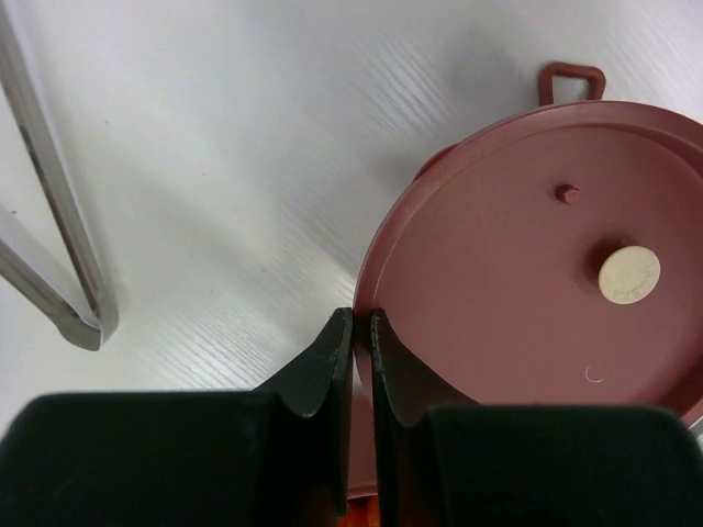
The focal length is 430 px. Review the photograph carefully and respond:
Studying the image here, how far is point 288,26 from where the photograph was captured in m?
0.224

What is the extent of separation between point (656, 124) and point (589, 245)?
4.0 cm

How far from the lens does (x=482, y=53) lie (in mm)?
236

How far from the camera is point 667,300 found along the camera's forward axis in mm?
151

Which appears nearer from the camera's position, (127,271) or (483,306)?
(483,306)

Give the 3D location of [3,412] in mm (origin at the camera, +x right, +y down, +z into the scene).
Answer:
(-220, 92, 264)

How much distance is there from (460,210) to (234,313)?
172mm

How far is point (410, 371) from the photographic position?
3.56 inches

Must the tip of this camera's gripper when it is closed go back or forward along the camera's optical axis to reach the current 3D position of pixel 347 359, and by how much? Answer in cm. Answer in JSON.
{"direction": "back", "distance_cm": 4.8}

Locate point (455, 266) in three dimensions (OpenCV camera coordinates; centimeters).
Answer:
(3.3, 0.1, 14.3)

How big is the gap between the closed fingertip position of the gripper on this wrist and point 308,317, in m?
0.123

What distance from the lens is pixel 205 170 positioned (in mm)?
239

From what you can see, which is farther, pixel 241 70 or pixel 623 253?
pixel 241 70

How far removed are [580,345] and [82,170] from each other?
25.8 cm

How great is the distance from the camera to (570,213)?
0.137 meters

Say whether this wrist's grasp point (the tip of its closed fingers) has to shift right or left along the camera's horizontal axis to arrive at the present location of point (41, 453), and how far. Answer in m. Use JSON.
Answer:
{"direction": "left", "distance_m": 0.025}

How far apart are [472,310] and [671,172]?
0.247 ft

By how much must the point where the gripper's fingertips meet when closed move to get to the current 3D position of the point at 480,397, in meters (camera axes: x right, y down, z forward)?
(0.046, 0.032, 0.014)

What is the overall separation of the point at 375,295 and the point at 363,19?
166mm

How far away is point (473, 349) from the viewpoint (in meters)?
0.155

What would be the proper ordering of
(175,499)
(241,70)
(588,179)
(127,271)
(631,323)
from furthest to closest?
(127,271)
(241,70)
(631,323)
(588,179)
(175,499)

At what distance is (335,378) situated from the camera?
0.087 metres

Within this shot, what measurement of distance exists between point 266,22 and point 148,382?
0.223 metres

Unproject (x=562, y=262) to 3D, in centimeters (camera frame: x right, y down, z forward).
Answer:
(6.9, 0.0, 14.4)

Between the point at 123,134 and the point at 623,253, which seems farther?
the point at 123,134

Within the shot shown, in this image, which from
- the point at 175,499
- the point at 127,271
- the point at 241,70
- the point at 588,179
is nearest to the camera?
the point at 175,499

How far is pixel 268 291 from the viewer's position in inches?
10.25
